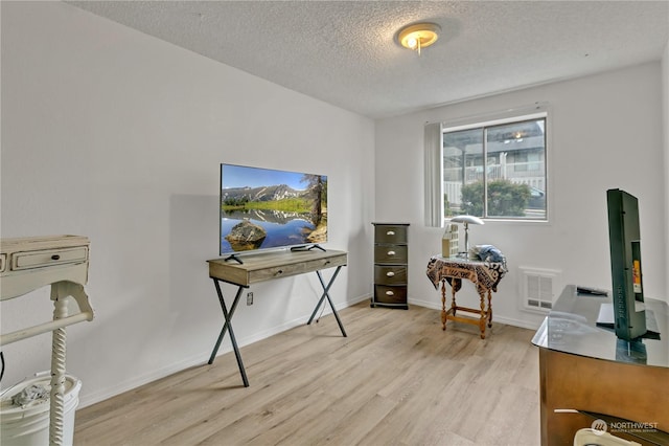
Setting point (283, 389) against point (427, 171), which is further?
point (427, 171)

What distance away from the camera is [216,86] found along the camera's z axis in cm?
280

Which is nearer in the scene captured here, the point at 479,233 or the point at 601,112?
the point at 601,112

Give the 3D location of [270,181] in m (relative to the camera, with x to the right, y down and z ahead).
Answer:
(-0.57, -0.37, 2.89)

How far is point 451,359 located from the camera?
108 inches

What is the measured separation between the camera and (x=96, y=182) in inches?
84.8

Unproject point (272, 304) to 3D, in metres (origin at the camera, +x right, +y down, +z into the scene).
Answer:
(-0.63, 0.82, 3.28)

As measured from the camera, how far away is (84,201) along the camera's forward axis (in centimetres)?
210

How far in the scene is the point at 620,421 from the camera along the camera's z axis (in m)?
1.07

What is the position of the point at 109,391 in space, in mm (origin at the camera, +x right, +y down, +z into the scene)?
(-1522, 1133, 2189)

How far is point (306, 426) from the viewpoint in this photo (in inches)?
74.9

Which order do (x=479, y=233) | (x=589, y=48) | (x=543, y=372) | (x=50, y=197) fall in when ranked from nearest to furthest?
(x=543, y=372), (x=50, y=197), (x=589, y=48), (x=479, y=233)

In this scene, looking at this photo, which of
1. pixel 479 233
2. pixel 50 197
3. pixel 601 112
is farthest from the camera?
pixel 479 233

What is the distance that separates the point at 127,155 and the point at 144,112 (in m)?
0.35

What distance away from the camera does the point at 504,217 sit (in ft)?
12.3

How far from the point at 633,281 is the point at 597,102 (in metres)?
2.61

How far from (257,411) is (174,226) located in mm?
1480

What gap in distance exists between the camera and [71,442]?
5.40 feet

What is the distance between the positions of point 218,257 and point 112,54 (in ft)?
5.40

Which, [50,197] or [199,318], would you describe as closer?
[50,197]

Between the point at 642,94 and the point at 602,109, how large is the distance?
28 cm

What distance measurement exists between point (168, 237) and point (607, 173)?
155 inches

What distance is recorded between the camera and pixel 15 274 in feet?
3.86
